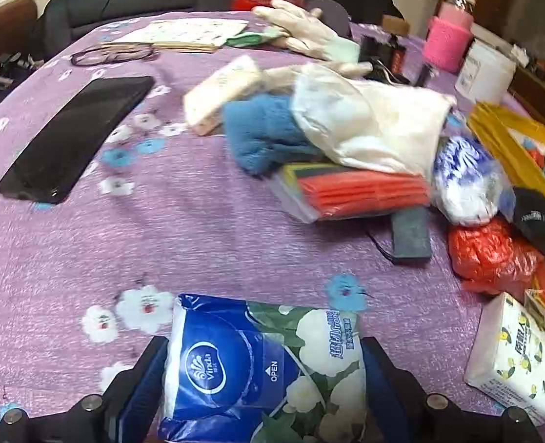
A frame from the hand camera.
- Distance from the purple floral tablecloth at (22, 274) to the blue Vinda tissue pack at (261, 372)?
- ~143mm
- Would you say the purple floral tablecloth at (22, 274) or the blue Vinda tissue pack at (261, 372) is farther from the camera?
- The purple floral tablecloth
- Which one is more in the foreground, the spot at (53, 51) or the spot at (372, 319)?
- The spot at (372, 319)
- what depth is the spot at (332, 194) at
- ~147mm
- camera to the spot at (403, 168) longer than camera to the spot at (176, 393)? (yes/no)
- Yes
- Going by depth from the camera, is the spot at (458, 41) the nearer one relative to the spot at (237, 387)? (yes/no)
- No
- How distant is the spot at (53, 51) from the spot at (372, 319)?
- ~1686mm
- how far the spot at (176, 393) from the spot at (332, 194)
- ~112mm
